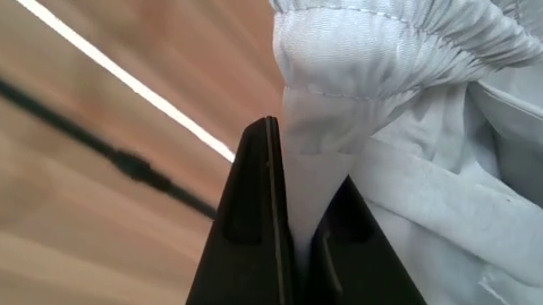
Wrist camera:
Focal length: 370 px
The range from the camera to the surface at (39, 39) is 62.0cm.
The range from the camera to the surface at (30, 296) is 78.8cm.
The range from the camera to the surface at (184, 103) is 82.2cm.
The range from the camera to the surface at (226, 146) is 93.6cm.
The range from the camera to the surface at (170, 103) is 80.2cm.
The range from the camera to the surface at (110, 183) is 79.7cm.
